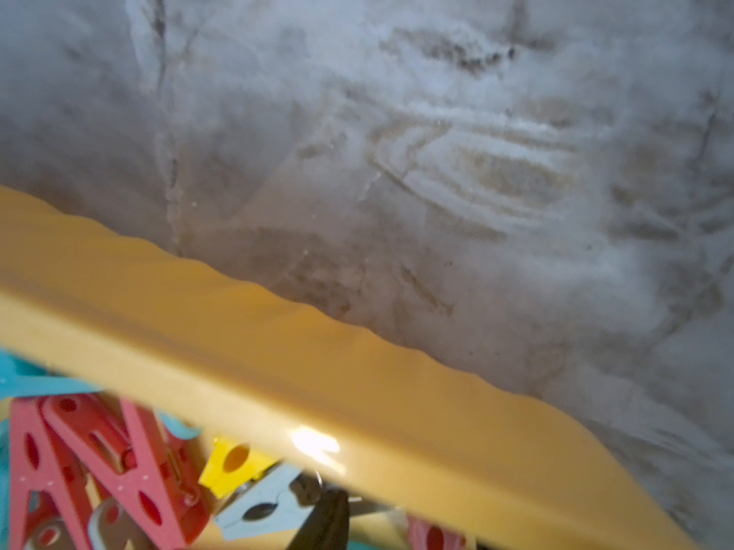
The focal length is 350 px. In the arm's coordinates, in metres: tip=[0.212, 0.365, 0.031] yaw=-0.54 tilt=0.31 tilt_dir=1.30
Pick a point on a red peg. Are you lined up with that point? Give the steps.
Red peg: at (47, 471)
Spot straight below the gripper: (420, 471)
Offset right in the picture ≈ -0.110 m
Offset up in the picture ≈ 0.004 m
Picture right, in the arm's axes = (cos(yaw), sin(yaw)) = (cos(-0.54), sin(-0.54)) = (0.858, -0.514)
Picture up, in the arm's axes = (-sin(yaw), cos(yaw)) = (0.514, 0.858)
Move = offset right × picture right + offset up × picture up = -0.110 × (0.858, -0.514) + 0.004 × (0.514, 0.858) = (-0.092, 0.060) m
Goal = tip + move = (0.212, 0.365) + (-0.092, 0.060) = (0.120, 0.425) m
Distance to move = √((-0.092)² + 0.060²) = 0.110 m
Lined up (within 0.02 m)? 0.110 ≥ 0.02, so no
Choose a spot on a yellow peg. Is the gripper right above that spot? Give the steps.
Yellow peg: at (236, 465)
Spot straight below the gripper: (420, 471)
Offset right in the picture ≈ -0.053 m
Offset up in the picture ≈ 0.005 m
Picture right, in the arm's axes = (cos(yaw), sin(yaw)) = (cos(-0.54), sin(-0.54)) = (0.858, -0.514)
Picture up, in the arm's axes = (-sin(yaw), cos(yaw)) = (0.514, 0.858)
Move = offset right × picture right + offset up × picture up = -0.053 × (0.858, -0.514) + 0.005 × (0.514, 0.858) = (-0.043, 0.032) m
Goal = tip + move = (0.212, 0.365) + (-0.043, 0.032) = (0.169, 0.397) m
Distance to move = √((-0.043)² + 0.032²) = 0.054 m
Lined up (within 0.02 m)? 0.054 ≥ 0.02, so no
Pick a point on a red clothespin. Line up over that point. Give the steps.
Red clothespin: at (147, 471)
Spot straight below the gripper: (420, 471)
Offset right in the picture ≈ -0.076 m
Offset up in the picture ≈ 0.007 m
Picture right, in the arm's axes = (cos(yaw), sin(yaw)) = (cos(-0.54), sin(-0.54)) = (0.858, -0.514)
Picture up, in the arm's axes = (-sin(yaw), cos(yaw)) = (0.514, 0.858)
Move = offset right × picture right + offset up × picture up = -0.076 × (0.858, -0.514) + 0.007 × (0.514, 0.858) = (-0.062, 0.045) m
Goal = tip + move = (0.212, 0.365) + (-0.062, 0.045) = (0.150, 0.410) m
Distance to move = √((-0.062)² + 0.045²) = 0.077 m
Lined up before the move (within 0.02 m)? 0.077 ≥ 0.02, so no
